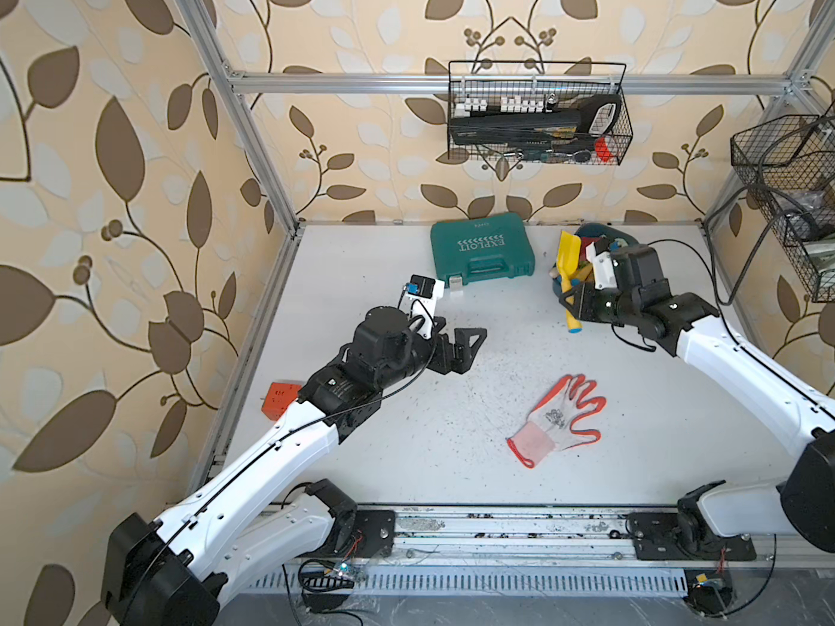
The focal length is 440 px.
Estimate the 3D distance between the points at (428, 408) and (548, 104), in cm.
64.7
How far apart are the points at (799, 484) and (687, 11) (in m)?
0.813
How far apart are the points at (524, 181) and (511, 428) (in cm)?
61.7
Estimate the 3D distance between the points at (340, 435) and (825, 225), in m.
0.865
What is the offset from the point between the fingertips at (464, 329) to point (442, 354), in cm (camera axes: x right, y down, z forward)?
-3.0, 2.3, -10.3
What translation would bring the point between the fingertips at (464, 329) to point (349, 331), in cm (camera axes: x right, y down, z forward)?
-14.0, -2.5, -19.6
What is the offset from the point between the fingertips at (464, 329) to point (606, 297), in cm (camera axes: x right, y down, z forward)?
23.3, -5.7, -3.8
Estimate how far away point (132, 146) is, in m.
0.718
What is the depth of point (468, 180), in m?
1.151
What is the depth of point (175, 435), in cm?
81.6
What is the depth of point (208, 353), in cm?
90.9
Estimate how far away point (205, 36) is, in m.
0.852
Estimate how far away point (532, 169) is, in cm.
113.1
